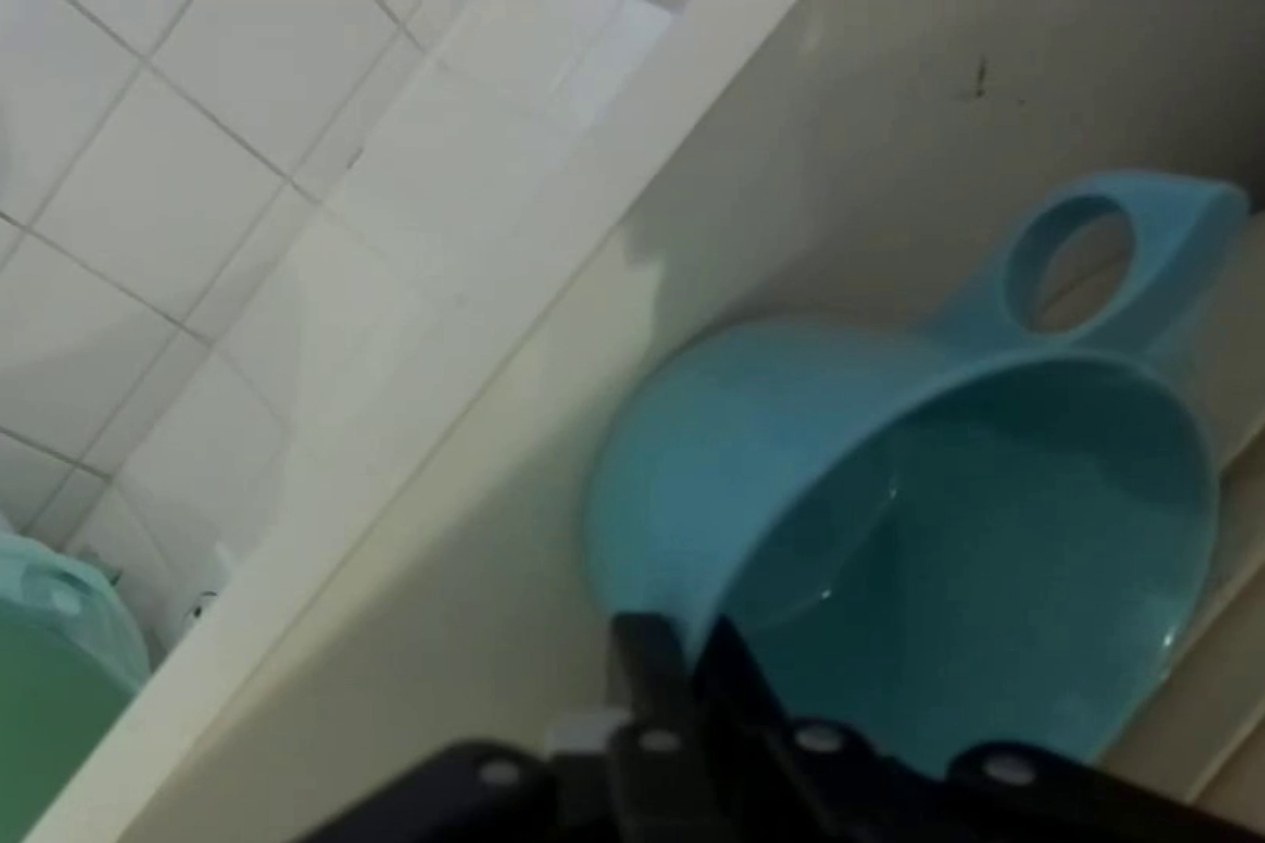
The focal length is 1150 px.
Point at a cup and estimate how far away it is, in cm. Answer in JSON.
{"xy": [923, 484], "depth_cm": 22.1}
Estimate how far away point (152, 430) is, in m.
0.763
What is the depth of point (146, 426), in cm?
75.9
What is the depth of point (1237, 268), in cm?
22.1
